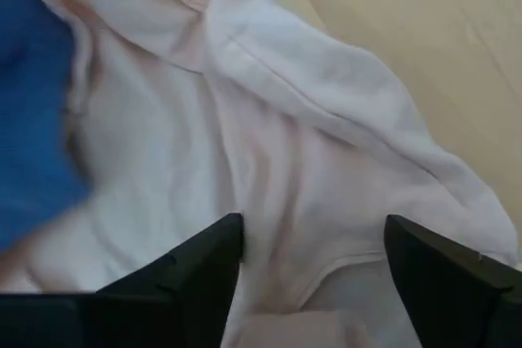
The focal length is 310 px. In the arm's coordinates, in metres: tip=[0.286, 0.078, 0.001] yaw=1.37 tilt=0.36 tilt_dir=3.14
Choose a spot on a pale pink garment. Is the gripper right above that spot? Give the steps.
Pale pink garment: at (299, 145)
Spot straight below the gripper: (317, 225)
Gap right in the image ≈ -0.006 m
Gap up in the image ≈ 0.028 m
Image right, in the arm's axes = (cos(yaw), sin(yaw)) = (cos(1.37), sin(1.37)) = (0.199, 0.980)
Image up, in the arm's axes = (-sin(yaw), cos(yaw)) = (-0.980, 0.199)
Move = gap right × image right + gap up × image up = -0.006 × (0.199, 0.980) + 0.028 × (-0.980, 0.199) = (-0.029, 0.000) m
Goal = tip + move = (0.286, 0.078) + (-0.029, 0.000) = (0.257, 0.078) m
Length of the move = √((-0.029)² + 0.000²) = 0.029 m
Lined up (within 0.02 m)? 0.029 ≥ 0.02, so no
